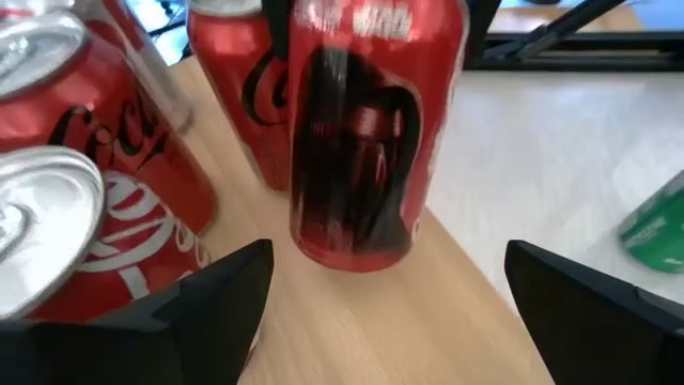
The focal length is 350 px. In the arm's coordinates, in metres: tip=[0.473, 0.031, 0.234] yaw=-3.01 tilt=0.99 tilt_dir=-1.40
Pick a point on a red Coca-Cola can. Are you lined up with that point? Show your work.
Red Coca-Cola can: pixel (376, 49)
Spot straight below the gripper: (375, 334)
Offset right in the image ≈ 0.001 m
Offset up in the image ≈ 0.047 m
Image right, in the arm's axes = (cos(yaw), sin(yaw)) = (cos(-3.01), sin(-3.01)) = (-0.991, -0.131)
Image up, in the arm's axes = (-sin(yaw), cos(yaw)) = (0.131, -0.991)
Move = offset right * image right + offset up * image up = 0.001 * (-0.991, -0.131) + 0.047 * (0.131, -0.991) = (0.005, -0.047) m
Goal = tip + move = (0.473, 0.031) + (0.005, -0.047) = (0.478, -0.016) m
Distance to move = sqrt(0.005^2 + (-0.047)^2) = 0.047 m
Lined up (within 0.02 m)? 0.047 >= 0.02, so no
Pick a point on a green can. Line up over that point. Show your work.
Green can: pixel (652, 229)
Spot straight below the gripper: (375, 334)
Offset right in the image ≈ 0.248 m
Offset up in the image ≈ 0.107 m
Image right, in the arm's axes = (cos(yaw), sin(yaw)) = (cos(-3.01), sin(-3.01)) = (-0.991, -0.131)
Image up, in the arm's axes = (-sin(yaw), cos(yaw)) = (0.131, -0.991)
Move = offset right * image right + offset up * image up = 0.248 * (-0.991, -0.131) + 0.107 * (0.131, -0.991) = (-0.232, -0.139) m
Goal = tip + move = (0.473, 0.031) + (-0.232, -0.139) = (0.241, -0.108) m
Distance to move = sqrt((-0.232)^2 + (-0.139)^2) = 0.270 m
Lined up to begin with (within 0.02 m)? 0.270 >= 0.02, so no
